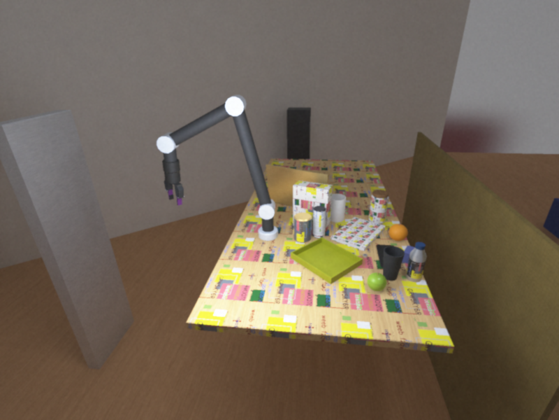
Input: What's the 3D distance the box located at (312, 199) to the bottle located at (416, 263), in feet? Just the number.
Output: 1.6
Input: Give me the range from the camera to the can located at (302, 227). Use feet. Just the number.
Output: 4.2
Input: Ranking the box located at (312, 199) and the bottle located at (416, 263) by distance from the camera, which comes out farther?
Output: box
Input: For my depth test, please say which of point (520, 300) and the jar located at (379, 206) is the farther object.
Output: jar located at (379, 206)
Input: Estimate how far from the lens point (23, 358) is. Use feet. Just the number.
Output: 6.0
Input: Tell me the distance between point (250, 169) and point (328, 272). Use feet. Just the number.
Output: 1.6
